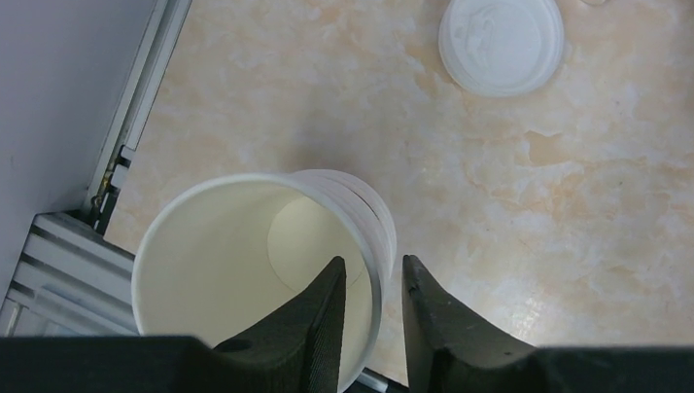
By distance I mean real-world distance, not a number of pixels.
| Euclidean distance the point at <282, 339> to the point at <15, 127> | 375 mm |
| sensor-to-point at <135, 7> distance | 393 mm |
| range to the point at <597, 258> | 343 mm |
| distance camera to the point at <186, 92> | 379 mm |
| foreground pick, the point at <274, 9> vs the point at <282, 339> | The point at <282, 339> |
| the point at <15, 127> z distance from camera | 345 mm |
